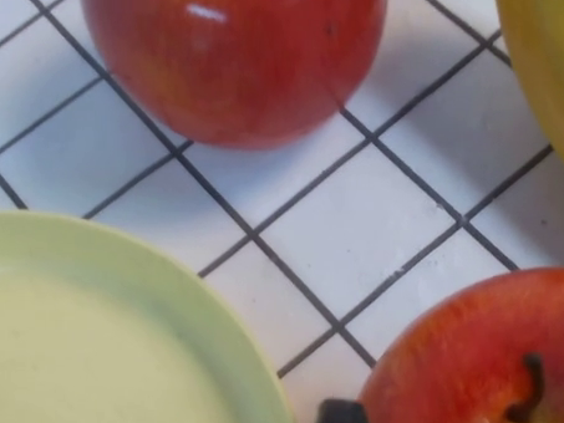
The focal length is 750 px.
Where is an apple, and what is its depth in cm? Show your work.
Location: (237, 69)
Edges: (110, 70), (369, 70)
Apparent span = 369 - 110 = 259 px
Actual span: about 7.1 cm
Depth = focal length * actual span / apparent span = 750 * 7.1 / 259 = 20.6 cm
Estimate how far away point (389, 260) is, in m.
0.223
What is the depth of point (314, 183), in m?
0.235
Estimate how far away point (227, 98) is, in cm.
19.4
